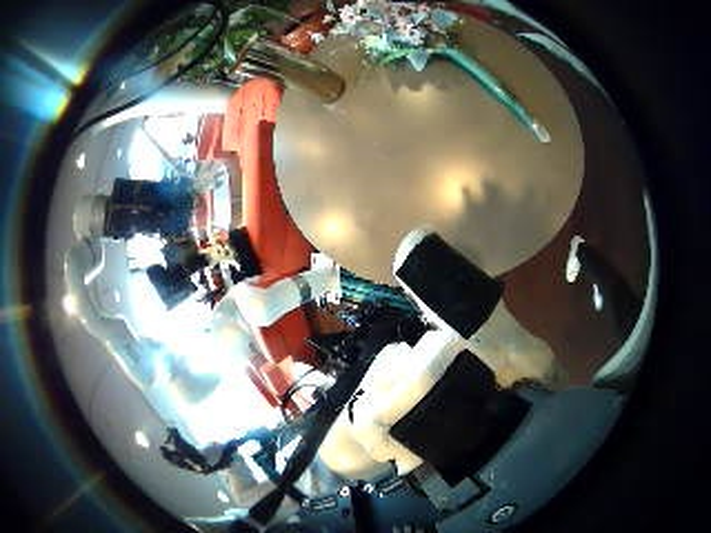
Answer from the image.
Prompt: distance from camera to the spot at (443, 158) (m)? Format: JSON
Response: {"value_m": 0.262}

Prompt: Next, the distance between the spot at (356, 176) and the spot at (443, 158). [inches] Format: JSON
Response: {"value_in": 7.9}

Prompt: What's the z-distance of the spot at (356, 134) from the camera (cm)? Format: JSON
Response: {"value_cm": 34.9}

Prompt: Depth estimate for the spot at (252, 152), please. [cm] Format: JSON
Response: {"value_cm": 84.0}

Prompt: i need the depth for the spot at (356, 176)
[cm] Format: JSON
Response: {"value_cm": 38.2}

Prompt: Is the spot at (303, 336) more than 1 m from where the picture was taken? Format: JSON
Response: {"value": true}

